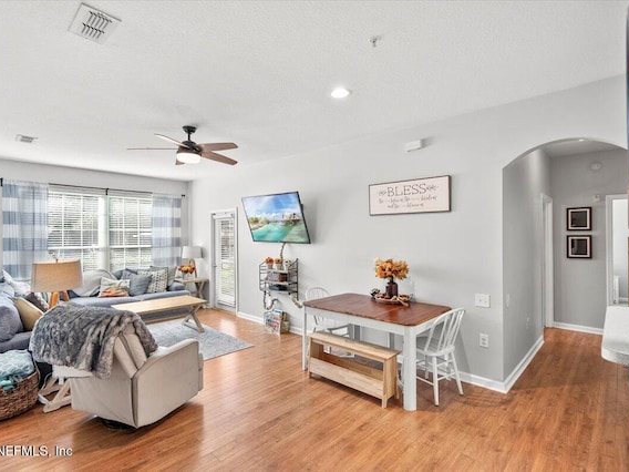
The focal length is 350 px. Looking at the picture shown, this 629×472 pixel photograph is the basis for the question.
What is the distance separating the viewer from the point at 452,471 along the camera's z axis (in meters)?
2.20

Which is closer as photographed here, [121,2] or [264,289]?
[121,2]

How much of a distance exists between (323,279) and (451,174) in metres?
2.13

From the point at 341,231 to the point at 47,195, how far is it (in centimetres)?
479

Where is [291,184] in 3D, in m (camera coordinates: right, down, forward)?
(-0.34, -0.76, 5.15)

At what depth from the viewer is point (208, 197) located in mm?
6843

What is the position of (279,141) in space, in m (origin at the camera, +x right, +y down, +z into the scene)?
(-0.44, -1.18, 4.34)

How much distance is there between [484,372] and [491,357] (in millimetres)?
173

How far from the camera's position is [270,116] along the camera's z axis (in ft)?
11.3

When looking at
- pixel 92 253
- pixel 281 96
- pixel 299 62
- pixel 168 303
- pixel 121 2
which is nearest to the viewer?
pixel 121 2

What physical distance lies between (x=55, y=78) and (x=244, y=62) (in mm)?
1432

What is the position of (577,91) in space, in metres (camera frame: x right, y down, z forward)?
(2.09, -1.15, 2.85)

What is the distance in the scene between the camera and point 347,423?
2.73 m

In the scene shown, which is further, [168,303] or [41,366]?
[168,303]

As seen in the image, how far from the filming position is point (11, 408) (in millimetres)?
2717

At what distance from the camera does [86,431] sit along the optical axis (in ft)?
8.49

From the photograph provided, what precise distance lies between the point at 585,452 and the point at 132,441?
3.11 metres

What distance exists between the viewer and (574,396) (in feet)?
10.4

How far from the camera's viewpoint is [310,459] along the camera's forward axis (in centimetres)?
230

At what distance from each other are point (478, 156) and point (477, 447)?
2427 millimetres

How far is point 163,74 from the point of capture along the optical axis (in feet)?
8.27

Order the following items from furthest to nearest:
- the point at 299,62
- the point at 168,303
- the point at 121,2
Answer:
the point at 168,303 > the point at 299,62 > the point at 121,2

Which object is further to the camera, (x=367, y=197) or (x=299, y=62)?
(x=367, y=197)
